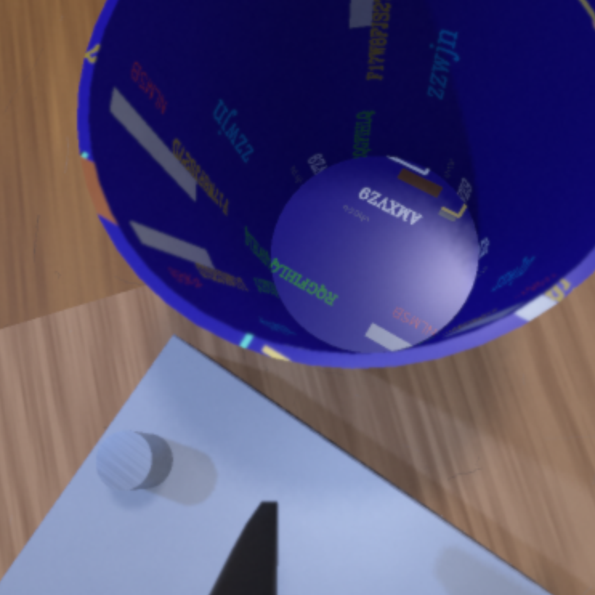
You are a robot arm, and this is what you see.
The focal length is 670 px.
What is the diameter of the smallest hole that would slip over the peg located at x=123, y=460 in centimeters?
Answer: 1.3 centimetres.
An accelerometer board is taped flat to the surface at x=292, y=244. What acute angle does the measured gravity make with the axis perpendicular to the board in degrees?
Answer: 0°.
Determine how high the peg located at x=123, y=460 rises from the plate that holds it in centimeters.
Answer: 1.5 centimetres.
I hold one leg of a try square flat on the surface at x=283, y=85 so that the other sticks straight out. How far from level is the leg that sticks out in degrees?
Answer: 10°.
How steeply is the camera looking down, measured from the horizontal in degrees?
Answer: 74°.
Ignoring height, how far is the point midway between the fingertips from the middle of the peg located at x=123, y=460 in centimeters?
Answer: 7.0 centimetres.
